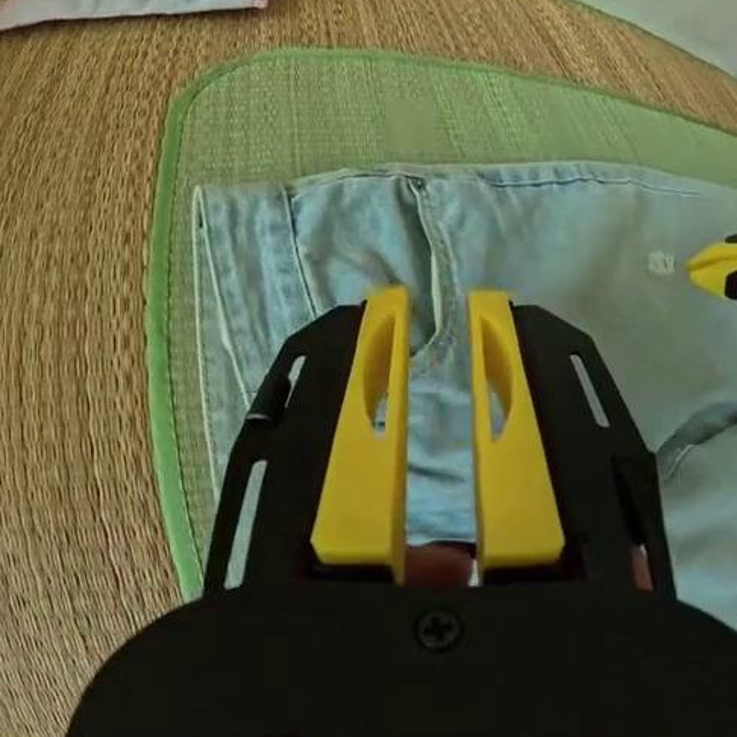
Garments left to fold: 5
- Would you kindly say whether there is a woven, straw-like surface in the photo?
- Yes, there is a woven, straw-like surface in the photo.
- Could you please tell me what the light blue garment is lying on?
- On a green mat
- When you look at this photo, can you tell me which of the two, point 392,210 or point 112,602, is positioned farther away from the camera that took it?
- point 392,210
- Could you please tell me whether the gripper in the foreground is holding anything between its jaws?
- The gripper does not appear to be holding anything between its jaws.
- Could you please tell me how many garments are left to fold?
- There are 5 garments left to fold.
